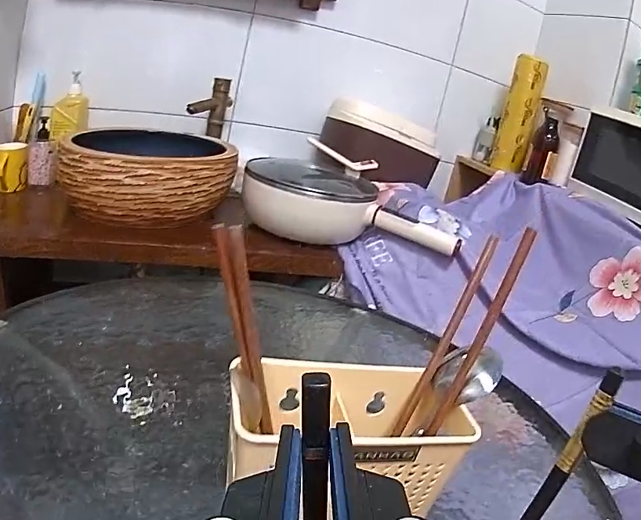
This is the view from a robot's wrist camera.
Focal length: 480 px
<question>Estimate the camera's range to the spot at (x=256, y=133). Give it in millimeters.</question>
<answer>1246mm.</answer>
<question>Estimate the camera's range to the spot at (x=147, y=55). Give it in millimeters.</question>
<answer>1082mm.</answer>
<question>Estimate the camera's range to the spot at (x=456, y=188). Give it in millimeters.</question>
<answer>1449mm.</answer>
